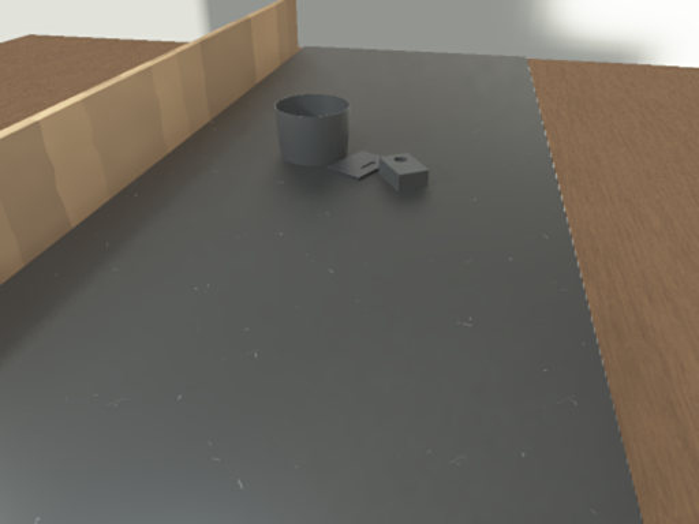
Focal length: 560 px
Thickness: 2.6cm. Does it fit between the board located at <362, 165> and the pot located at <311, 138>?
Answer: No
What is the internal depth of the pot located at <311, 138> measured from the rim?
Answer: 8.9cm
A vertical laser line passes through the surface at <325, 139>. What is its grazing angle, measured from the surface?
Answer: 3°
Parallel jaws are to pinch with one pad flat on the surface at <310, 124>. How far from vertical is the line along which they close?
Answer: 89°
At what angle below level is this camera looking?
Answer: 33°
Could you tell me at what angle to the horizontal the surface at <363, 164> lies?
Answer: 2°
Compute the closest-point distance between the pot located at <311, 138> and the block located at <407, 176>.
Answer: 9.4cm
